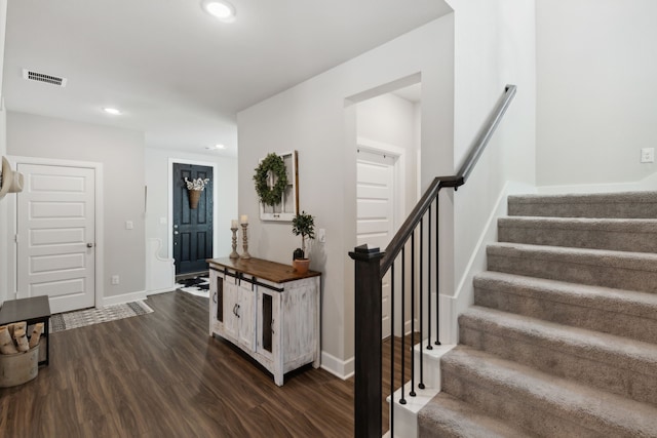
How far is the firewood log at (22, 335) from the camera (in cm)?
256.8
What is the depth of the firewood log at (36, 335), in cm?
267.4
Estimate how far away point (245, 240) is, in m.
3.559
